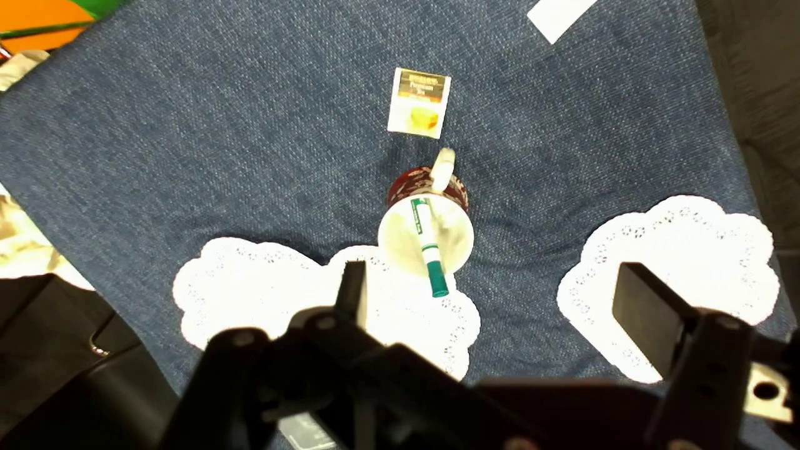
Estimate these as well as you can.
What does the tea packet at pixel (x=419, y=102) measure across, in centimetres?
Probably around 5.7 centimetres.
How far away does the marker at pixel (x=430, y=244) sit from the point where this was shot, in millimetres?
The camera is 468 millimetres from the marker at pixel (x=430, y=244).
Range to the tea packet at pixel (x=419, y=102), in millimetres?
Around 476 millimetres.
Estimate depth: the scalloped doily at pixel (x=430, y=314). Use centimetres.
Maybe 58.6 centimetres.
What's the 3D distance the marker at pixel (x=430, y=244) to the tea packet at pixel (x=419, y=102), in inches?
approx 5.8 inches
